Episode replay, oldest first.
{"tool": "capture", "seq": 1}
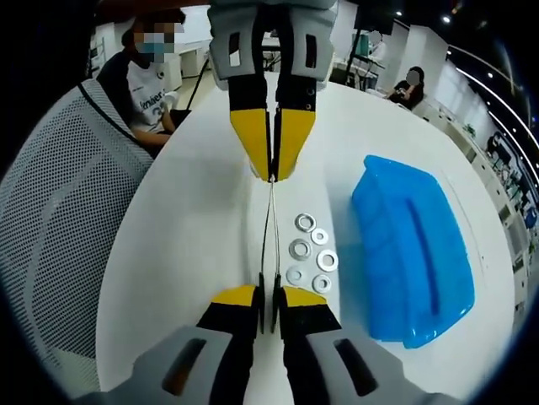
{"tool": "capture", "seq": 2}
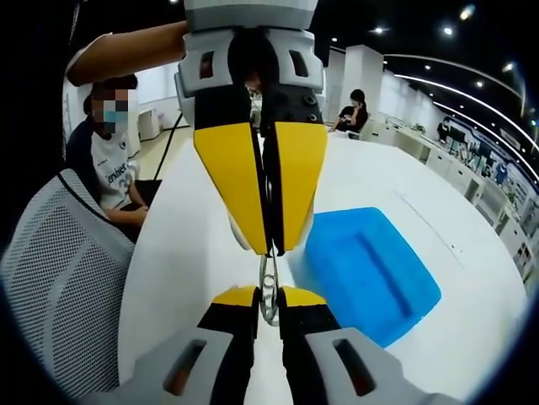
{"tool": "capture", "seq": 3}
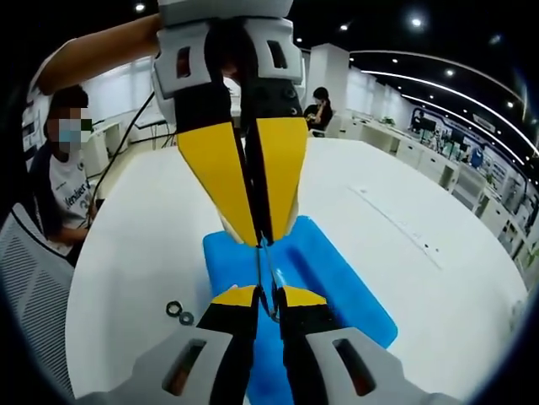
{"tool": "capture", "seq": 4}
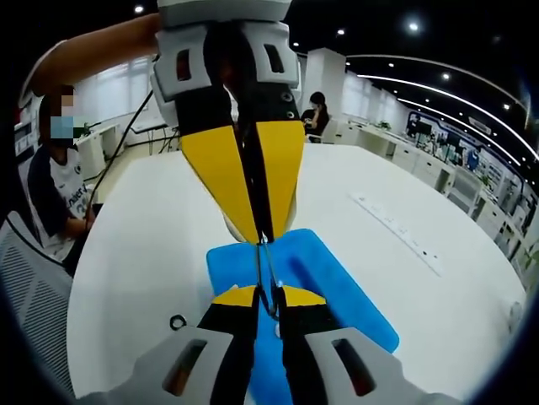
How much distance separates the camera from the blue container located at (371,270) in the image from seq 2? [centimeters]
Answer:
approximately 20.3 centimetres
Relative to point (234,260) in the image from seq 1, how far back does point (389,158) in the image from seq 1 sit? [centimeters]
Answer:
approximately 11.6 centimetres
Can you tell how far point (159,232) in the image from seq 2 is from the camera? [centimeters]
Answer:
approximately 23.3 centimetres
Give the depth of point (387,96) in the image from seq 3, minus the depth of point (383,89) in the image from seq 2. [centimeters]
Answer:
85.5 centimetres
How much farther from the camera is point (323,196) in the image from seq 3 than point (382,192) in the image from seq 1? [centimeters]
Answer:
22.9 centimetres
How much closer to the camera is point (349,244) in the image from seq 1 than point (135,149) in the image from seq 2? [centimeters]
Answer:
243.2 centimetres
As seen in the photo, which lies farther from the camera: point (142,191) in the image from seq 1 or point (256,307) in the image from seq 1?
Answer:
point (142,191) in the image from seq 1
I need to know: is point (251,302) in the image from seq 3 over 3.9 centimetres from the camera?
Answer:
yes
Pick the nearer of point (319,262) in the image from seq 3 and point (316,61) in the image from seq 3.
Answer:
point (319,262) in the image from seq 3
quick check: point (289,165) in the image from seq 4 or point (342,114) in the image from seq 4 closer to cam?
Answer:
point (289,165) in the image from seq 4
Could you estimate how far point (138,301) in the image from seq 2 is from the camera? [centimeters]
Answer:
approximately 14.1 centimetres
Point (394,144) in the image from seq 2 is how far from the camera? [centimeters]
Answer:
approximately 242.2 centimetres
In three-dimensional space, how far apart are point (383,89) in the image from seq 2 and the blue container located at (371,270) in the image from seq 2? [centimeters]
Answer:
approximately 517.5 centimetres
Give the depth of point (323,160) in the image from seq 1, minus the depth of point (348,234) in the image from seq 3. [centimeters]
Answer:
-4.4 centimetres
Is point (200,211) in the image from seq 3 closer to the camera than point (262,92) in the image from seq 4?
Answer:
no
